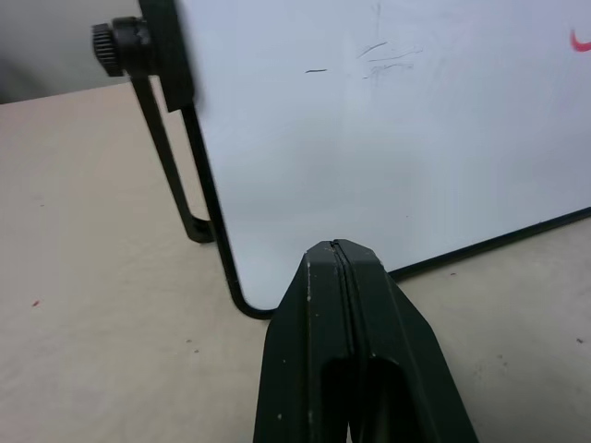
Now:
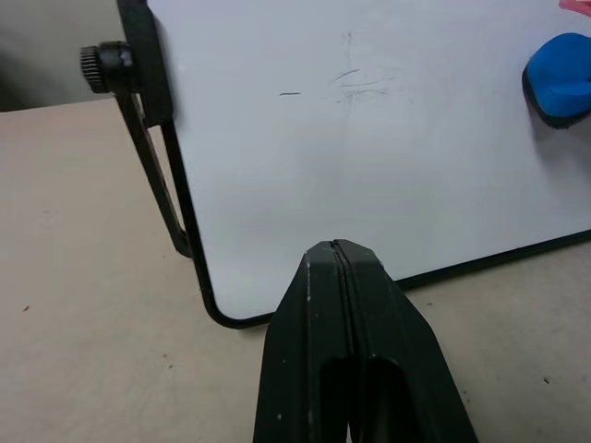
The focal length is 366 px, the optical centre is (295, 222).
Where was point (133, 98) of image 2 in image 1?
[151, 81]
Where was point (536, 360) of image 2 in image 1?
[569, 332]
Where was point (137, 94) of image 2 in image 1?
[155, 76]
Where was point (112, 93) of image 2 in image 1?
[127, 76]
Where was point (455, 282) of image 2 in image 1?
[477, 260]
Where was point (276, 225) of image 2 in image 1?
[302, 210]
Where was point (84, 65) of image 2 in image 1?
[97, 46]
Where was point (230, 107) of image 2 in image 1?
[254, 87]
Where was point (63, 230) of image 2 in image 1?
[63, 228]
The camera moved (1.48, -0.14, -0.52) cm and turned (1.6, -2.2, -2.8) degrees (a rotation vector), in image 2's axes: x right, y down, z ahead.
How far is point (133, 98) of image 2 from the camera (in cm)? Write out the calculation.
Same point in image 1: (151, 81)
Lens distortion: small
With the camera's turn undone = (151, 81) rotated by (-1.6, 2.2, 2.8) degrees = (175, 88)
Shift in x = 175 - 133 = 42 px
Pixels from centre = 175 - 295 = -120 px
Depth = (focal length × move right - pixels from centre × move ahead) / shift = (366 × 1.48 - (-120) × (-0.52)) / 42 = (541.68 - 62.4) / 42 = 479.28 / 42 = 11.4 cm
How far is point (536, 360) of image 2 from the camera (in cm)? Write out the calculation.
Same point in image 1: (569, 332)
Lens distortion: small
With the camera's turn undone = (569, 332) rotated by (-1.6, 2.2, 2.8) degrees = (588, 361)
Shift in x = 588 - 536 = 52 px
Pixels from centre = 588 - 295 = 293 px
Depth = (focal length × move right - pixels from centre × move ahead) / shift = (366 × 1.48 - 293 × (-0.52)) / 52 = (541.68 - (-152.36)) / 52 = 694.04 / 52 = 13.3 cm
